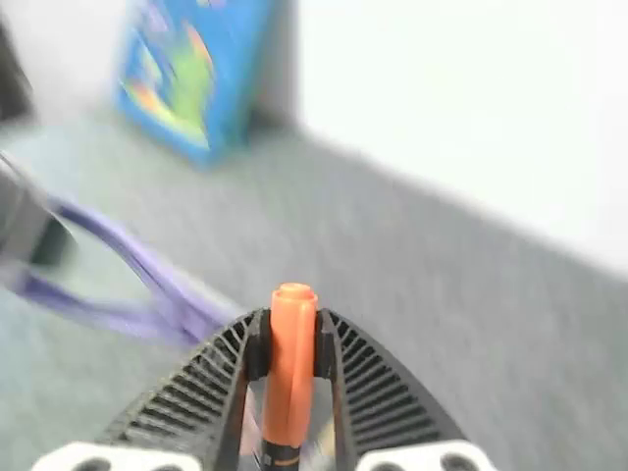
**Question:** In terms of distance from the camera, does the orange cap at (290, 353) exceed the spot at pixel (81, 189)?
**Answer:** no

**Question:** Is it the spot at pixel (360, 454) or the blue box at (186, 78) that's farther from the camera?
**Answer:** the blue box at (186, 78)

**Question:** From this vantage point, how far off is the spot at pixel (129, 49)? Report lengths in cm.
**Answer:** 59.6 cm

**Question:** how far between the orange cap at (290, 353) and the blue box at (186, 78)
Report lengths in cm.
**Answer:** 50.9 cm

**Question:** I want the one farther from the camera, the spot at pixel (97, 49) or the spot at pixel (555, 300).
**Answer:** the spot at pixel (97, 49)

**Question:** How far away from the viewer does the spot at pixel (460, 132) sit? Report lengths in cm.
**Answer:** 47.4 cm

